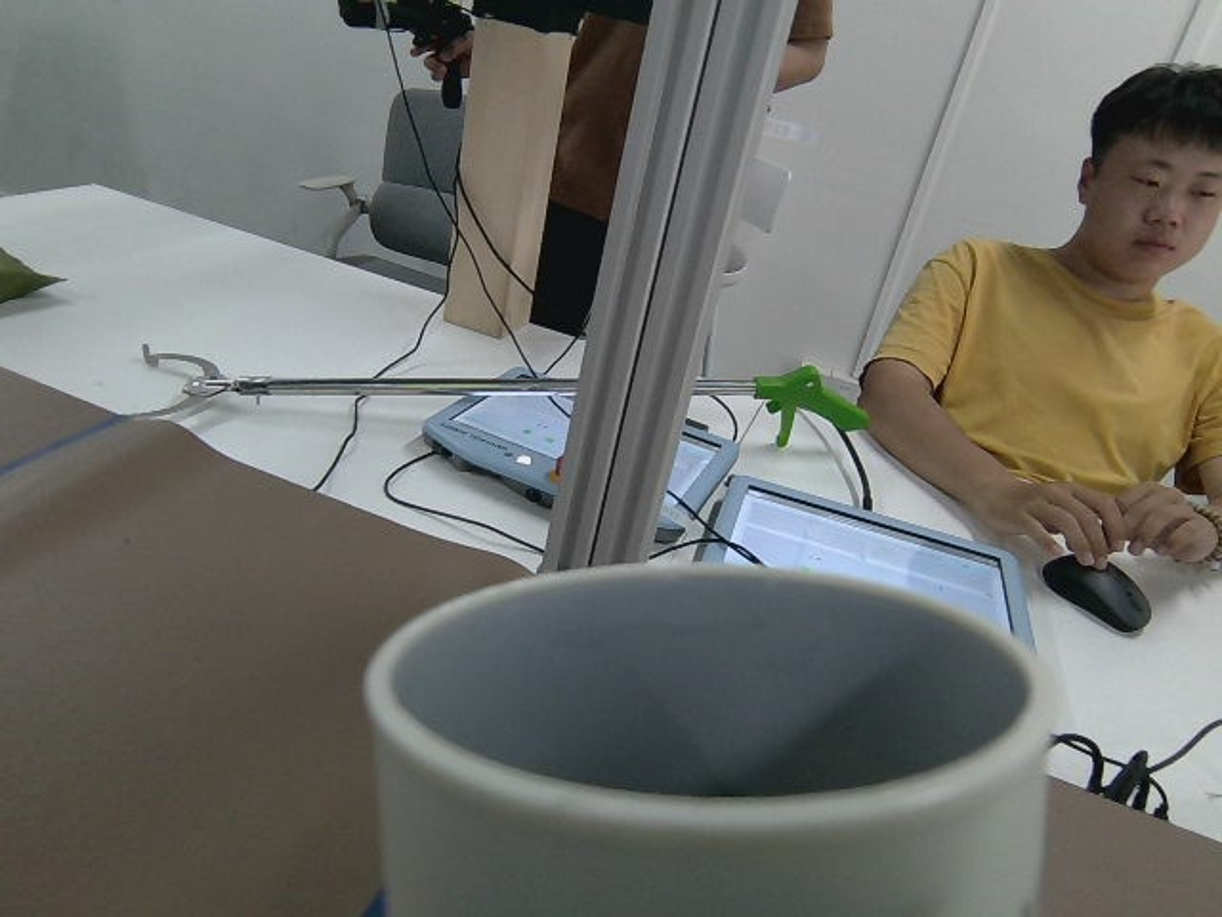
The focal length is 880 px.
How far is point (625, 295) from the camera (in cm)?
47.4
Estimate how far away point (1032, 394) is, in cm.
120.3
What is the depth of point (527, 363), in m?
1.176
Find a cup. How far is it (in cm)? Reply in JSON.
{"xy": [697, 740], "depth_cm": 16.3}
